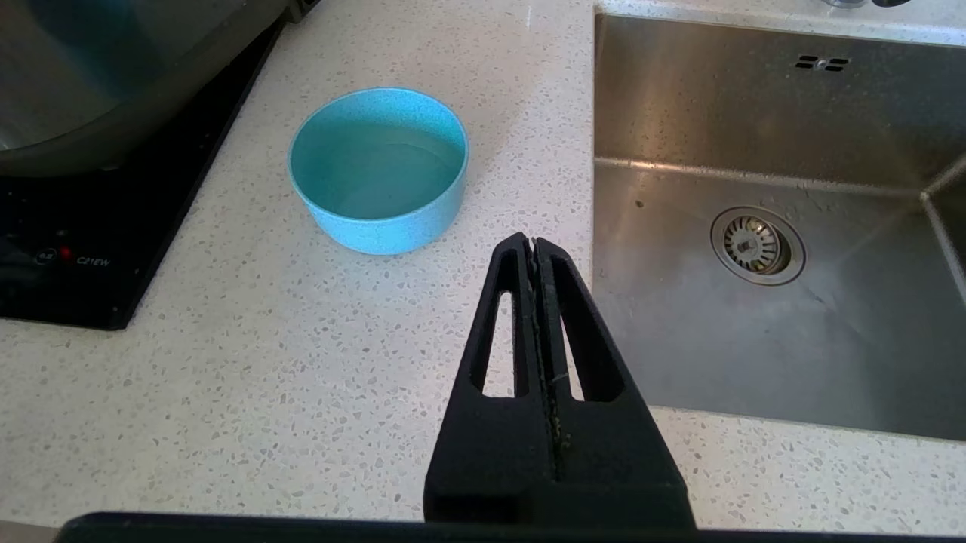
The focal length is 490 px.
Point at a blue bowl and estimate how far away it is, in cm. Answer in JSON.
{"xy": [377, 170], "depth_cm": 34.1}
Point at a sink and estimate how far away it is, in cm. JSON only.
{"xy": [769, 225], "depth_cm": 49.8}
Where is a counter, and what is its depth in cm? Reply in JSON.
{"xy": [265, 377], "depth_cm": 27.8}
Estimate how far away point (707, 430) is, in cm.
26.5
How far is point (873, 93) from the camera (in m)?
0.44
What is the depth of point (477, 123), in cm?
37.1
